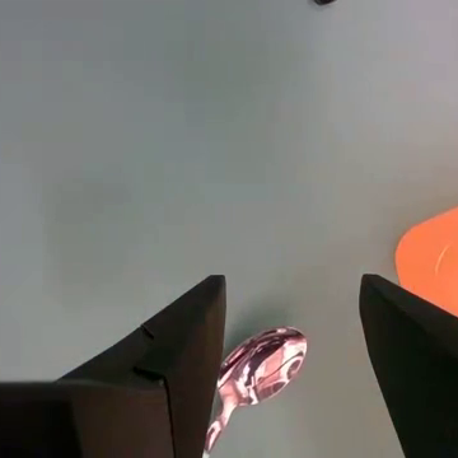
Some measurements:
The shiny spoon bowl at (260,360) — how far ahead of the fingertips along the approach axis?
Around 8 cm to go.
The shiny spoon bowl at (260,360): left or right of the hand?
Easy: left.
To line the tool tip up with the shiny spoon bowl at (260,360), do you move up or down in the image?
It has to go down to point at the shiny spoon bowl at (260,360).
